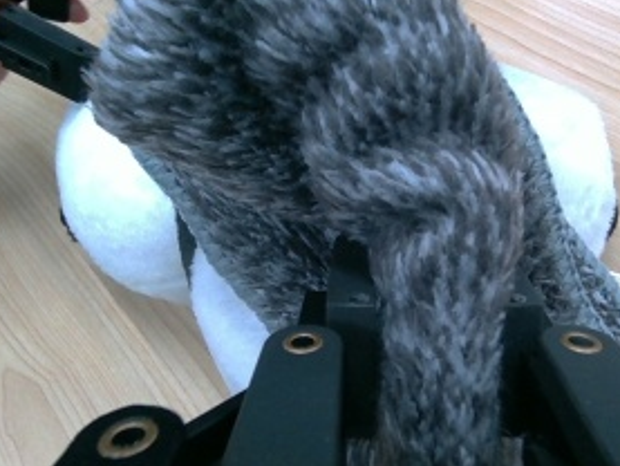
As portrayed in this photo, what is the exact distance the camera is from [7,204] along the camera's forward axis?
34.2 centimetres

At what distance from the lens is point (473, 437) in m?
0.068

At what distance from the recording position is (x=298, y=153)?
0.290ft

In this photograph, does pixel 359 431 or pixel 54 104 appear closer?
pixel 359 431

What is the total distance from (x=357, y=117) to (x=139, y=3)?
0.039 metres

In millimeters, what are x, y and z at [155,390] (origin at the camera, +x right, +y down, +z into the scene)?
(-73, 76, 242)

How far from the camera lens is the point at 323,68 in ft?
0.250

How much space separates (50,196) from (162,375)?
6.29 inches

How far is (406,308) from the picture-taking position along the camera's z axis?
2.90 inches

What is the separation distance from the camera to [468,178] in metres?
0.070

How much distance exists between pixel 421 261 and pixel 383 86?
1.05 inches

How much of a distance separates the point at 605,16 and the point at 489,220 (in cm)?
29.0

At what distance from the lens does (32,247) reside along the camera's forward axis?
0.316 m

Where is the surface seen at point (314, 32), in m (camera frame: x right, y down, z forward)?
(0.001, -0.030, 0.073)

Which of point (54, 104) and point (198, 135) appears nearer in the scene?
point (198, 135)

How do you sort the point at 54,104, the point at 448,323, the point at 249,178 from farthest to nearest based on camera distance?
1. the point at 54,104
2. the point at 249,178
3. the point at 448,323

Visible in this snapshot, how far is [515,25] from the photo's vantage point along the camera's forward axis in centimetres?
29.5

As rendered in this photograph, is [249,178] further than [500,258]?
Yes

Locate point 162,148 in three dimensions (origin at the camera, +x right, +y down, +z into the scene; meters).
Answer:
(-0.026, -0.015, 0.091)

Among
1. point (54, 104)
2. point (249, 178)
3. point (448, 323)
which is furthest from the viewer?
point (54, 104)

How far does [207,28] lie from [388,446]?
7.1 cm

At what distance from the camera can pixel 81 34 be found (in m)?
0.425
